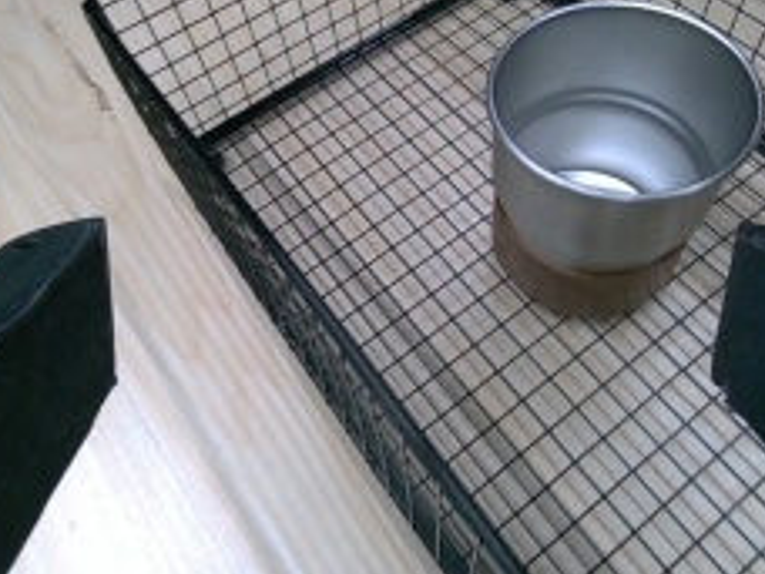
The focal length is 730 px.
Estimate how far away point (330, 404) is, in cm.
26.6
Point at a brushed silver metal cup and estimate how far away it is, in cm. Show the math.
Pixel: (625, 88)
Edges: (625, 5), (625, 266)
Span in pixels = 266 − 5 = 261 px
Physical span ≈ 8.6 cm
Distance = focal length × physical span / span in pixels = 730 × 8.6 / 261 = 24.1 cm
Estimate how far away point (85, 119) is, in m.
0.37
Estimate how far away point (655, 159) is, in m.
0.27
